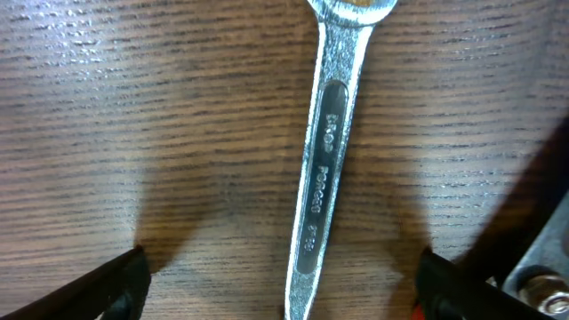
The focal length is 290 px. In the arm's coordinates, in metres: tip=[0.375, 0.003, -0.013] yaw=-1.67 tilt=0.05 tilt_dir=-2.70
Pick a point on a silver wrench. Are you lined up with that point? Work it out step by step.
Silver wrench: pixel (348, 18)
Spot straight below the gripper: (281, 261)
Error right in the picture ~ 0.014 m
Error up in the picture ~ 0.073 m
Picture right, in the arm's axes = (cos(yaw), sin(yaw)) = (cos(-1.67), sin(-1.67)) = (-0.099, -0.995)
Picture up, in the arm's axes = (-sin(yaw), cos(yaw)) = (0.995, -0.099)
Move = error right * picture right + error up * picture up = 0.014 * (-0.099, -0.995) + 0.073 * (0.995, -0.099) = (0.071, -0.021) m
Target = tip + move = (0.375, 0.003) + (0.071, -0.021) = (0.446, -0.018) m
Length of the move = sqrt(0.071**2 + (-0.021)**2) = 0.074 m
Lined up (within 0.02 m)? 0.074 >= 0.02, so no
